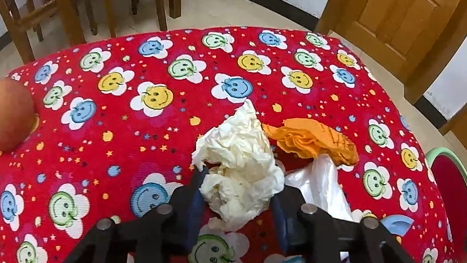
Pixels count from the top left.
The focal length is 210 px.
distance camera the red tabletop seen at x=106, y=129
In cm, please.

14.3 centimetres

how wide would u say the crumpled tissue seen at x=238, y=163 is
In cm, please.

3.8 centimetres

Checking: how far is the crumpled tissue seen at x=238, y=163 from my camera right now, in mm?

99 millimetres

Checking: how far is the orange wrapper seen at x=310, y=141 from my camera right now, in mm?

110 millimetres

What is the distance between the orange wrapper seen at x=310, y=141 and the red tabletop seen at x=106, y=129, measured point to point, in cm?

14.9 centimetres

